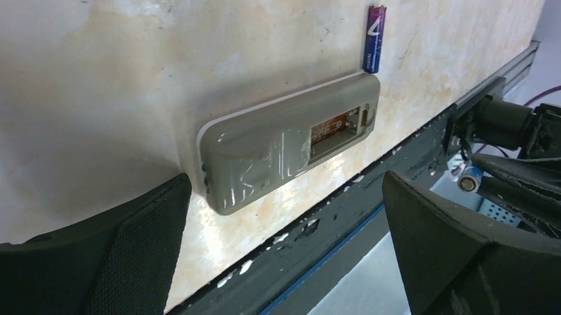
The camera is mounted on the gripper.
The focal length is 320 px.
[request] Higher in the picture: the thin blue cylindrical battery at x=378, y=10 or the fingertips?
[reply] the thin blue cylindrical battery at x=378, y=10
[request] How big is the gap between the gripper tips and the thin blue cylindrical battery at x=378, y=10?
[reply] about 123 mm
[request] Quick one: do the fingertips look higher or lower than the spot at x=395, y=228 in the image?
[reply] higher
